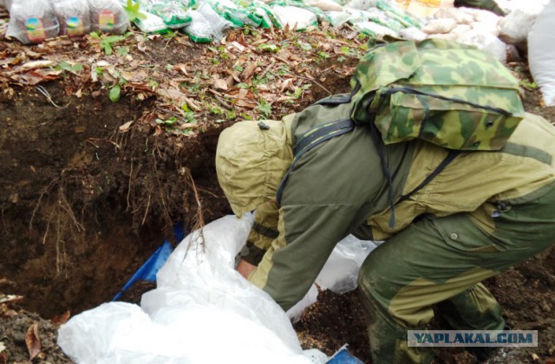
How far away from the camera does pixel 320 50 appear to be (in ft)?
13.6

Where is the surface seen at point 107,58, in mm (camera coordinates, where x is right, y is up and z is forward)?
(-1197, 872, 3268)

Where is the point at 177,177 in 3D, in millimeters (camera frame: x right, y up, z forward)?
(-621, 30, 2869)

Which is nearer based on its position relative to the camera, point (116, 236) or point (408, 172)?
point (408, 172)

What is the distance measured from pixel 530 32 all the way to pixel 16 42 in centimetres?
469

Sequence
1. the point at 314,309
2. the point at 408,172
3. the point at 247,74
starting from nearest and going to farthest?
the point at 408,172 < the point at 314,309 < the point at 247,74

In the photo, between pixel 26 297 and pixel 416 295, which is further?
pixel 26 297

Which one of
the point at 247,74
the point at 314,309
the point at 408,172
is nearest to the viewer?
the point at 408,172

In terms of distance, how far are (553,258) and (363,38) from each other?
274cm

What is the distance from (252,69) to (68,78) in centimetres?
132

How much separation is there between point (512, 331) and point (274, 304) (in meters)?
1.61

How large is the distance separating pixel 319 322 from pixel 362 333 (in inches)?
11.2

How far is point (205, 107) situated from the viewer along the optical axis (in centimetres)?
310

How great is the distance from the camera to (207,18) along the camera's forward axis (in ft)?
12.9

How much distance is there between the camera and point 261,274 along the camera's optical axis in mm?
2174

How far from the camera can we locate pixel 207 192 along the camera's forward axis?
117 inches

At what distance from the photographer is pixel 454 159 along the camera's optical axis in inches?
76.3

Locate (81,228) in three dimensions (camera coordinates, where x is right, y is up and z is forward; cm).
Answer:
(-128, -30, 304)

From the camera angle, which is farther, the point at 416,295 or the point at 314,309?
the point at 314,309

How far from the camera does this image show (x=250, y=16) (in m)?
4.20

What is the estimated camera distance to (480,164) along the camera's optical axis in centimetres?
192

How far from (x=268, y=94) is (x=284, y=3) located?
1.92m

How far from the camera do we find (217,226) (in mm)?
2502
